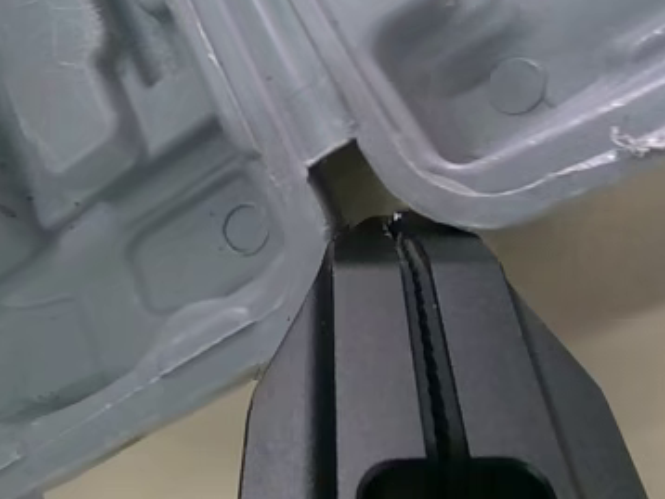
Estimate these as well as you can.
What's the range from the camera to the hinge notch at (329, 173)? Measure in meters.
0.10 m, roughly.
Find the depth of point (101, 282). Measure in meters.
0.13 m, roughly.
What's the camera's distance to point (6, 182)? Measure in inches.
About 5 in from the camera.
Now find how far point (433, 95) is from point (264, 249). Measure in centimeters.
Roughly 4 cm.
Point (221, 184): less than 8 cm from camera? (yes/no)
No
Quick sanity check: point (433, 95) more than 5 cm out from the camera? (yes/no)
Yes
